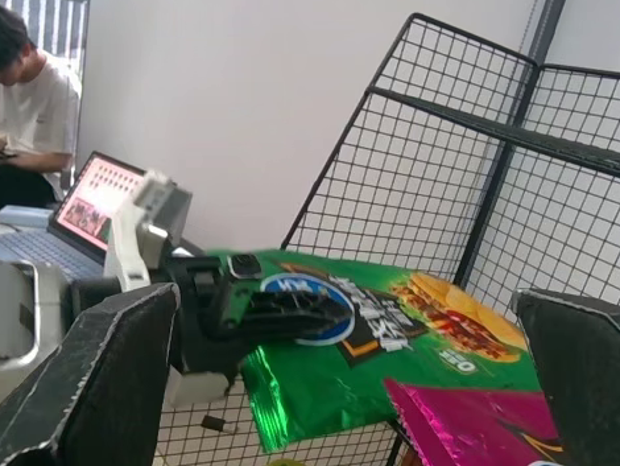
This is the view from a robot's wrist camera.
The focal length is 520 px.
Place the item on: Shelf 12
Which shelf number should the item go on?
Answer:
Shelf 12
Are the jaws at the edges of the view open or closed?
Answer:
Open, spread wide apart
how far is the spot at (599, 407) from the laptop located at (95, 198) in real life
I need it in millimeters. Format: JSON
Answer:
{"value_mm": 1149}
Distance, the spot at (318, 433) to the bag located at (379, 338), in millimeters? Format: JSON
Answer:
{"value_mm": 68}
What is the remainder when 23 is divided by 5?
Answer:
The remainder is 3.
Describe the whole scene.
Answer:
Shiny green and pink packets are in front of a black wire mesh rack, with dark gripper jaws at both sides of the view. Another piece of robot-like equipment in black and white is next to the green packet. In the background, a person in a white top sits near an open laptop by a pale wall.
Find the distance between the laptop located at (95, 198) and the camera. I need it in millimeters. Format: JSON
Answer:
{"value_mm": 1105}
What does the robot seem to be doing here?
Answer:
Handling packaged snacks at a wire rack
